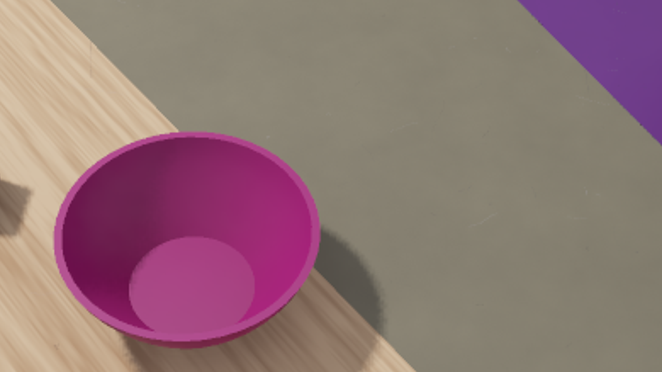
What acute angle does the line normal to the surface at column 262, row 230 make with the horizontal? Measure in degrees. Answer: 34
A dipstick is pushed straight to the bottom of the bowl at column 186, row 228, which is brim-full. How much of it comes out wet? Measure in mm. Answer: 56
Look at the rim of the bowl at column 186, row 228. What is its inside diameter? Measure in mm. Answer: 143
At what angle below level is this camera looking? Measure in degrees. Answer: 49
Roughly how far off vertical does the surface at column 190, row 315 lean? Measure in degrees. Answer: 90
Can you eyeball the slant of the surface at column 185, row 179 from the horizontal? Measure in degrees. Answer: 59
